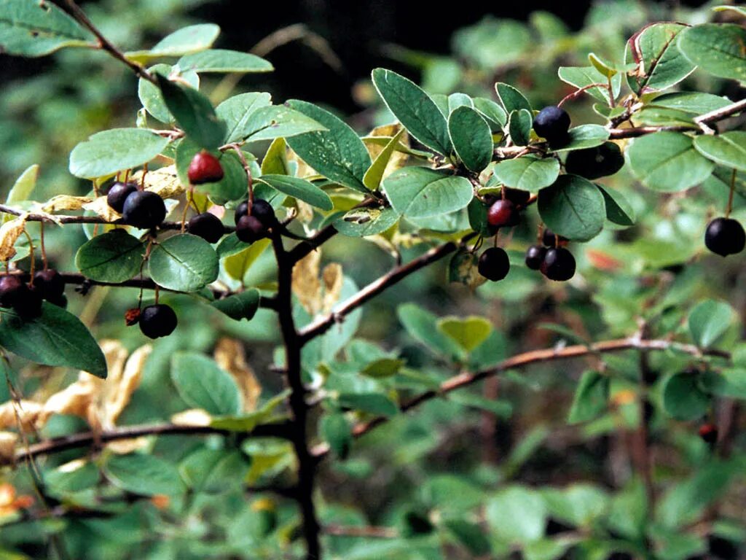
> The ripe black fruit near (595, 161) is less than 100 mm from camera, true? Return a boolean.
false
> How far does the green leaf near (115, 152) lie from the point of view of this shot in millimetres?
approx. 193 mm
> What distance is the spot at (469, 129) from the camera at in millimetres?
approx. 207 mm
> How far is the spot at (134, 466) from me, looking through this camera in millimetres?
approx. 285 mm
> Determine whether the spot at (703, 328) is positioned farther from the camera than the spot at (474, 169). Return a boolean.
true
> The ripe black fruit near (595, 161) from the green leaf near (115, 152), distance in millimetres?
approx. 87 mm
